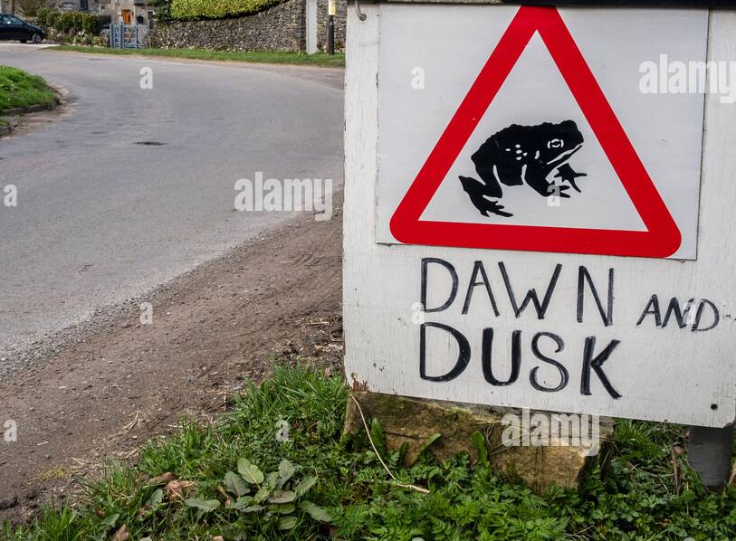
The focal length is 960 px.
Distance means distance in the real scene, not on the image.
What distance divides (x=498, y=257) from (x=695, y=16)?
34.0 inches

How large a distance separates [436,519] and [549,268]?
81 cm

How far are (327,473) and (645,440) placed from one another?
114 centimetres

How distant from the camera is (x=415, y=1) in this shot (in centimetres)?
281

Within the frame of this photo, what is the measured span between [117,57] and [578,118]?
119ft

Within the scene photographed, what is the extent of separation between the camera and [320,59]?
32.9m

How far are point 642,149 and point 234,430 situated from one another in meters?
1.83

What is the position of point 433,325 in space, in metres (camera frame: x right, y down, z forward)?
(0.20, 0.17, 3.01)

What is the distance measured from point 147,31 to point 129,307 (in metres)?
43.0

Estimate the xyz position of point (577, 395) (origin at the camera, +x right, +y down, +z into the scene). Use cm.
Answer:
(63, 38, 297)

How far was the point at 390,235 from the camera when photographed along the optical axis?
296cm

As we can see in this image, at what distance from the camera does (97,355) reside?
4.99 meters

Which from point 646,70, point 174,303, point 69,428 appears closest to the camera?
point 646,70

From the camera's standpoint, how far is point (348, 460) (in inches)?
127

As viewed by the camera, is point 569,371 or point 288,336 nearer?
point 569,371

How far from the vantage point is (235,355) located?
4808mm

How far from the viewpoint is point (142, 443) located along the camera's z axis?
3802mm

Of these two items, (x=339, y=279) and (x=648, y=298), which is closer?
(x=648, y=298)

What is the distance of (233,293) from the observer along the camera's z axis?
20.0ft

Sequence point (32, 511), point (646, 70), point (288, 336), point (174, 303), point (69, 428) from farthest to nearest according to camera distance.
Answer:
point (174, 303), point (288, 336), point (69, 428), point (32, 511), point (646, 70)

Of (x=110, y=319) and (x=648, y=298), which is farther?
(x=110, y=319)

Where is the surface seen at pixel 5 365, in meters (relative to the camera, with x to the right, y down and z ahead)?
(-1.89, 0.50, 4.87)

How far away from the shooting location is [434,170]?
2.89 metres
